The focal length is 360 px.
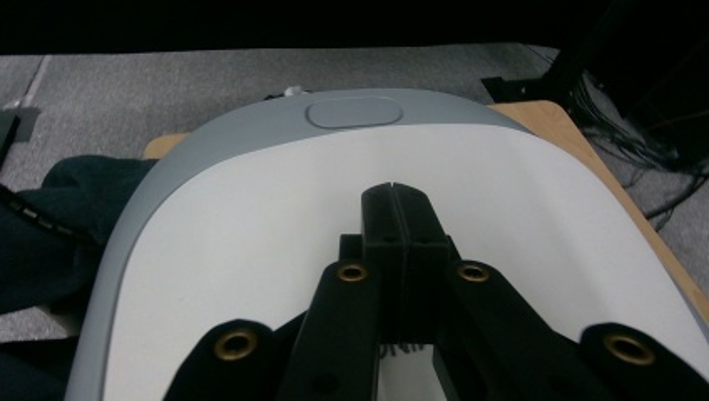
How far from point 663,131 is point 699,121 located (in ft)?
0.392

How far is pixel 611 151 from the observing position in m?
1.381

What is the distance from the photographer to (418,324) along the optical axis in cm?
8.4

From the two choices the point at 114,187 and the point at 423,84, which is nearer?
the point at 114,187

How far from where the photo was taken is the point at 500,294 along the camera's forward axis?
0.223ft

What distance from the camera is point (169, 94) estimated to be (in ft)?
4.446

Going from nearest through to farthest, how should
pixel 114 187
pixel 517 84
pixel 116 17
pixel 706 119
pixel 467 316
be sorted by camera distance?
pixel 467 316 → pixel 114 187 → pixel 116 17 → pixel 706 119 → pixel 517 84

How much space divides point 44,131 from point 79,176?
1236 millimetres

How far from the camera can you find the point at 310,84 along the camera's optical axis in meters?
1.443

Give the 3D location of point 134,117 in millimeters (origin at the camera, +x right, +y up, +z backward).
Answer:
(-773, 289, -1273)

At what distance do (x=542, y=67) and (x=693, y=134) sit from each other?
63.5cm

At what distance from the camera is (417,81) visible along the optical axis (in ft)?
5.005

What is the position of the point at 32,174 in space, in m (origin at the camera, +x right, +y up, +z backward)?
(-1.003, 0.079, -1.127)

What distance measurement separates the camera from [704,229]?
1.219 meters

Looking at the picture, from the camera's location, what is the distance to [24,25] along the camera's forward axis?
3.383 feet

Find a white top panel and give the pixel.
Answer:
(253, 251)

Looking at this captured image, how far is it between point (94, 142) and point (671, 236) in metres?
1.940

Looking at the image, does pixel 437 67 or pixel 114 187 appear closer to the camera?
pixel 114 187
